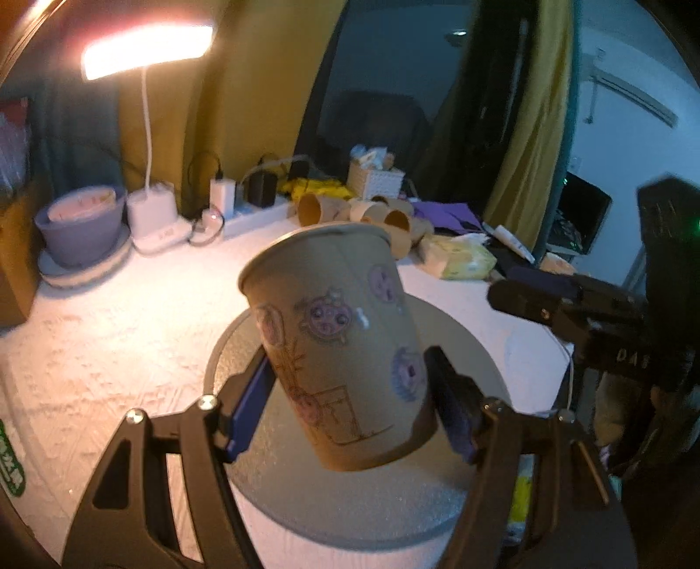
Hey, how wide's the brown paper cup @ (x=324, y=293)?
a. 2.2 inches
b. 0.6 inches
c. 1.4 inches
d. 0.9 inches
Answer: a
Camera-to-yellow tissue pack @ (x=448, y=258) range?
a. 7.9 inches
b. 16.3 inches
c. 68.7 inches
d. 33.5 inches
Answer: b
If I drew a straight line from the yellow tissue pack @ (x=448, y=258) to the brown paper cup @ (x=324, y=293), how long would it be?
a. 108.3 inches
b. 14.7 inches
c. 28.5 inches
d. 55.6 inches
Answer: b
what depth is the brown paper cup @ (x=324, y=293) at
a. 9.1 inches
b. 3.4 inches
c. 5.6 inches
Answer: b
